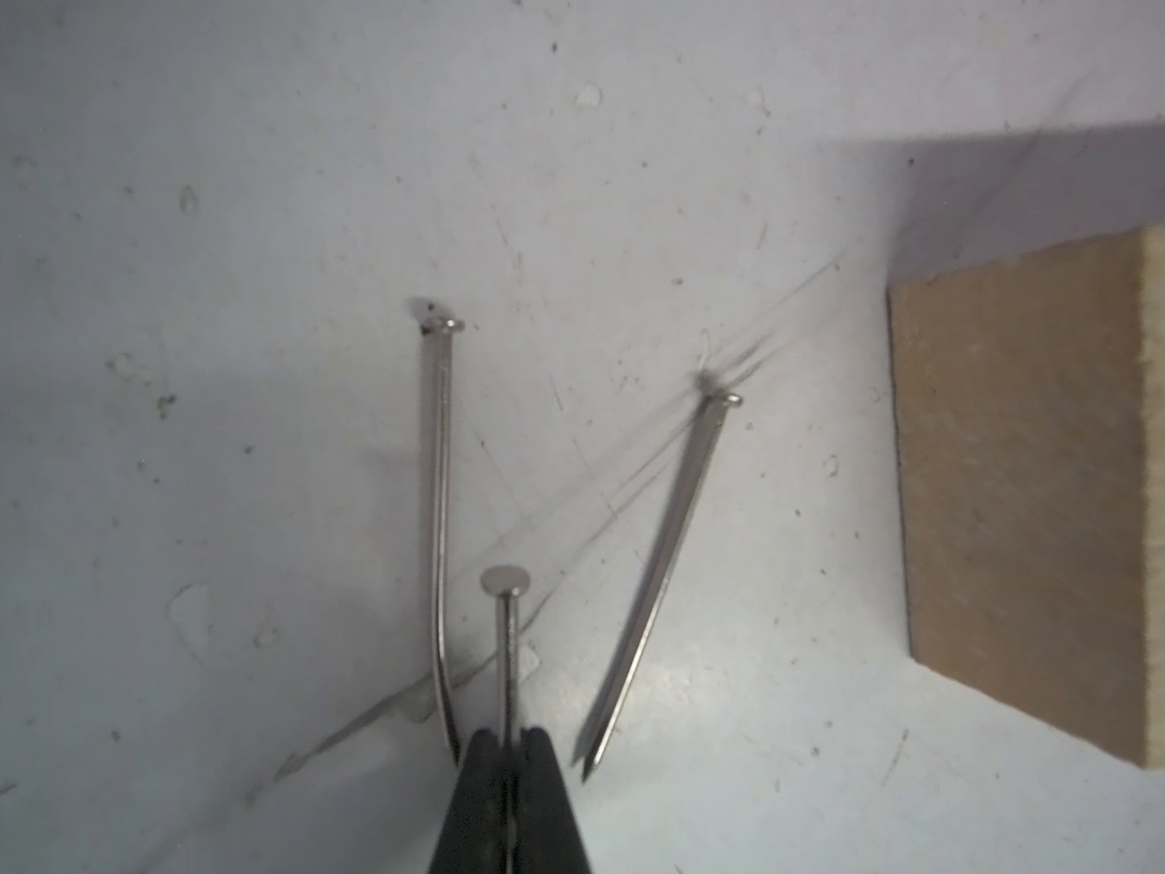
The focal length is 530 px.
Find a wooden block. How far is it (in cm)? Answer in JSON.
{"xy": [1086, 359], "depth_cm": 8.2}
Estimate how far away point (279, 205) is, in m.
0.084
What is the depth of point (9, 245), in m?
0.076
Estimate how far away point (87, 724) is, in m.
0.083
